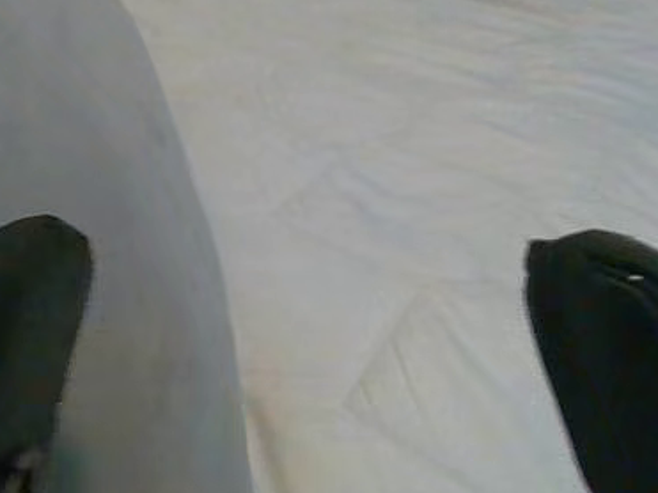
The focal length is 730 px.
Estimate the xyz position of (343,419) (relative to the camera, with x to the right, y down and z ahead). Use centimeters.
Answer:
(0.5, 7.0, 30.1)

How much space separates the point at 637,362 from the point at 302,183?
0.354m

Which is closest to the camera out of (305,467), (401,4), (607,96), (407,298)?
(305,467)

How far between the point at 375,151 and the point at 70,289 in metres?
0.380

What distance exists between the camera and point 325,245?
15.18 inches

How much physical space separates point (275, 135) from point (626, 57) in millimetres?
321

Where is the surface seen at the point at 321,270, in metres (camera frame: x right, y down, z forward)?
(-0.005, 0.012, 0.369)

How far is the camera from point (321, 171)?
0.440 metres

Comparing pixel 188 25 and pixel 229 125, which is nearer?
pixel 229 125

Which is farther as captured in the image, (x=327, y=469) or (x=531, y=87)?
(x=531, y=87)

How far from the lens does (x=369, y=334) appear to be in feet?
1.108

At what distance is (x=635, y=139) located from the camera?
503 mm

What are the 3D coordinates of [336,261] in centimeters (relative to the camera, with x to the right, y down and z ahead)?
(0.3, 0.8, 37.6)

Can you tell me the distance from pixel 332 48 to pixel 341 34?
1.23 inches

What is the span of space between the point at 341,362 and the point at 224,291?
2.66 inches

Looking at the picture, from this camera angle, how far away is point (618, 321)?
8.4cm

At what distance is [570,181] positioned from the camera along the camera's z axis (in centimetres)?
45.4

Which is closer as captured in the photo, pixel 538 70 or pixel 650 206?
pixel 650 206

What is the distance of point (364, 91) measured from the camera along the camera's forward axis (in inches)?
20.73

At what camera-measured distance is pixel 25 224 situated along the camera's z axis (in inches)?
3.64

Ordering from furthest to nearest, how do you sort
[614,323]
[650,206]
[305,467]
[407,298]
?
[650,206]
[407,298]
[305,467]
[614,323]

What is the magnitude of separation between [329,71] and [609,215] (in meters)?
0.229

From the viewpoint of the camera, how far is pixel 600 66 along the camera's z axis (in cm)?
58.9
